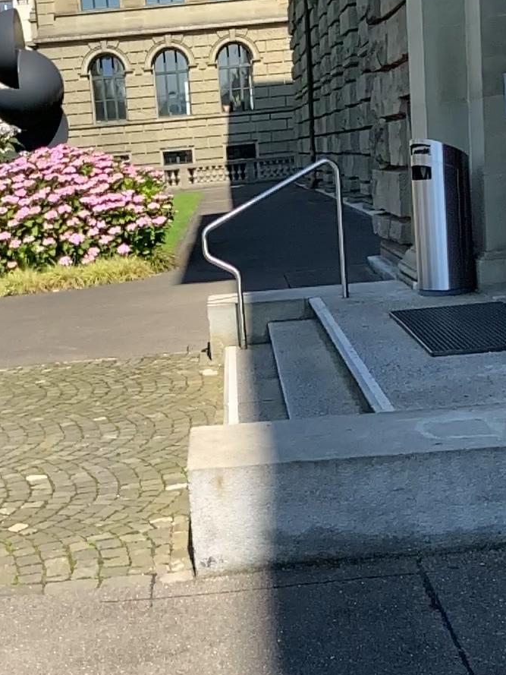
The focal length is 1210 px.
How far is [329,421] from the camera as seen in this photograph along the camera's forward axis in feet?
15.1

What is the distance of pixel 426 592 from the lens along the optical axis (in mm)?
3996

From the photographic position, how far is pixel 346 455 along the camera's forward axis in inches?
171

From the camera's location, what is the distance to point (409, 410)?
4.85 m

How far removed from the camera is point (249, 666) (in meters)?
3.58

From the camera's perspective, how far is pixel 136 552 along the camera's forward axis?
4.87 meters
